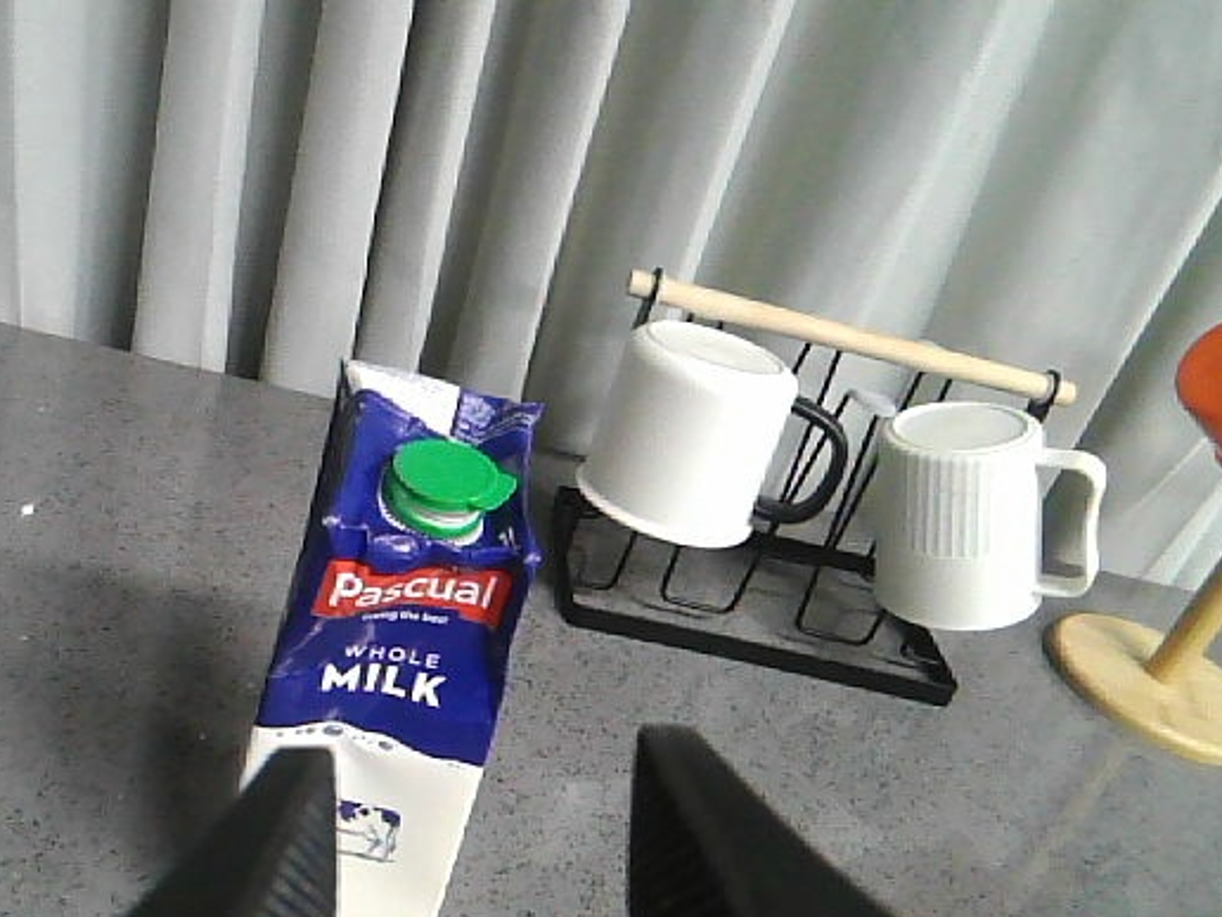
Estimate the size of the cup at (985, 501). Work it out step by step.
Actual size ≈ 11.5 cm
Edges: (975, 629), (994, 405)
Apparent size = sqrt((994 - 975)^2 + (629 - 405)^2) = 225 px
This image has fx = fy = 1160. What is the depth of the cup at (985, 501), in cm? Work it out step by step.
Depth = focal length * actual size / apparent size = 1160 * 11.5 / 225 = 59.3 cm
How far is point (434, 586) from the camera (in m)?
0.331
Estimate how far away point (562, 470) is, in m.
0.775
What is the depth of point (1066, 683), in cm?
71.3
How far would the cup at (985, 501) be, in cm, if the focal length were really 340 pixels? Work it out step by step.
Depth = focal length * actual size / apparent size = 340 * 11.5 / 225 = 17.4 cm
